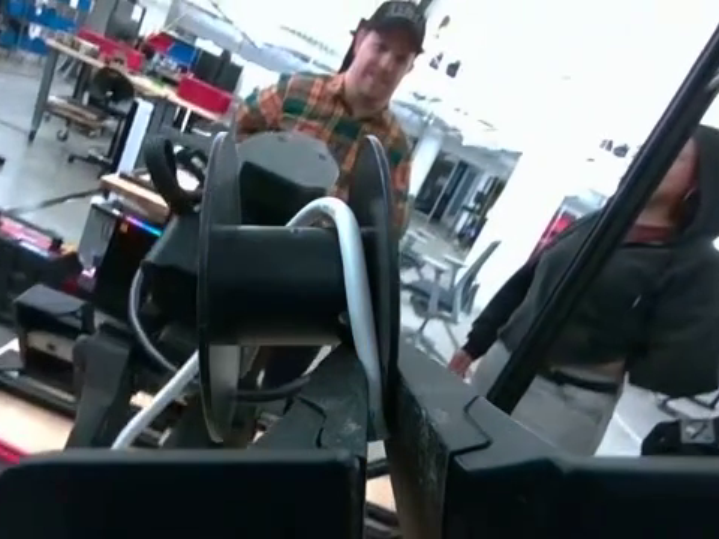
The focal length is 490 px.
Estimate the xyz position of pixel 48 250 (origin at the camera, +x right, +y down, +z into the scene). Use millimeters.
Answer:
(-1402, -85, 2070)

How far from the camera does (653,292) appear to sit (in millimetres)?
1110

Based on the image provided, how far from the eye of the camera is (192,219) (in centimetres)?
23.2

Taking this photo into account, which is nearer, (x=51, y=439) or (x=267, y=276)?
(x=267, y=276)

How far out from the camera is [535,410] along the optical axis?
1242 millimetres

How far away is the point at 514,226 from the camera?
4538 millimetres

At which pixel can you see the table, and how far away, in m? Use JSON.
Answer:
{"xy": [8, 424], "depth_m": 0.674}

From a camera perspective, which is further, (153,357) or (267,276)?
(153,357)

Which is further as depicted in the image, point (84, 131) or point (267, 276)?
point (84, 131)

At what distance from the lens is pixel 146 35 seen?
4.551 metres

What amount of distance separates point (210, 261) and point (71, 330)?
168 millimetres

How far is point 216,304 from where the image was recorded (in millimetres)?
106

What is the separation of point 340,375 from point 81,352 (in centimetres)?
18.8

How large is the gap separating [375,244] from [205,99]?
4.808m

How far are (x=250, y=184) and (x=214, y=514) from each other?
0.239 metres

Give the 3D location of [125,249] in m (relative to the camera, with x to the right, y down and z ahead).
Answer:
(-1.254, -0.109, 2.495)

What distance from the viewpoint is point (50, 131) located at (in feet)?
16.516

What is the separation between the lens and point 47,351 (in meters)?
0.231
